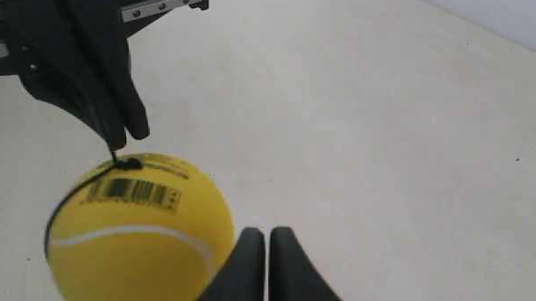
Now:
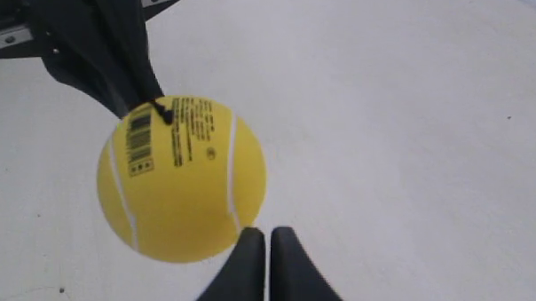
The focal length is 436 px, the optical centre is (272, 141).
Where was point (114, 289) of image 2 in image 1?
out of view
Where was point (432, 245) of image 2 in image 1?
[444, 294]
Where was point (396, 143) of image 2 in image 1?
[400, 184]
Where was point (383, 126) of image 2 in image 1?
[387, 167]
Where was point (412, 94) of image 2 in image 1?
[413, 134]
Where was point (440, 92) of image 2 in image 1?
[442, 133]
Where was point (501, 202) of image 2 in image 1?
[512, 248]
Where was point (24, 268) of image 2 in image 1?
out of view
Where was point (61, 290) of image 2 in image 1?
out of view
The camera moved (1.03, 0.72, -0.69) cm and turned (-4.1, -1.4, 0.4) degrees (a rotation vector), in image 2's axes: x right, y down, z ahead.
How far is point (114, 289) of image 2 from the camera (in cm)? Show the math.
Match in image 1: out of view, so can't triangulate
Depth ≈ 27.8 cm
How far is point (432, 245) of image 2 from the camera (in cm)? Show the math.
Match in image 1: (444, 294)
Lens distortion: small
Corrected for the turn = (444, 294) rotated by (4.1, 1.4, -0.4) degrees = (453, 260)
Disparity in x = 453 - 432 = 21 px
Pixels from centre = 453 - 272 = 181 px
Depth = (focal length × move right - pixels from centre × move ahead) / disparity = (436 × 1.03 - 181 × (-0.69)) / 21 = (449.08 - (-124.89)) / 21 = 573.97 / 21 = 27.3 cm
